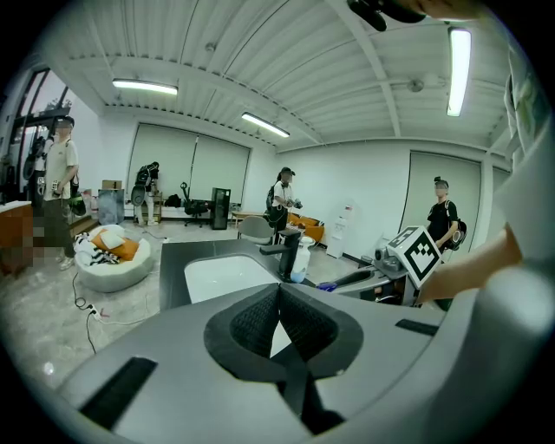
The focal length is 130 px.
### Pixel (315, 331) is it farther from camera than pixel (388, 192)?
No.

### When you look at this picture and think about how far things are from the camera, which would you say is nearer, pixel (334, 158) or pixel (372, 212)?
pixel (372, 212)

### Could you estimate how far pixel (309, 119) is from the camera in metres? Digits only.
2.60

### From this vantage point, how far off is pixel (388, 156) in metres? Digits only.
2.20

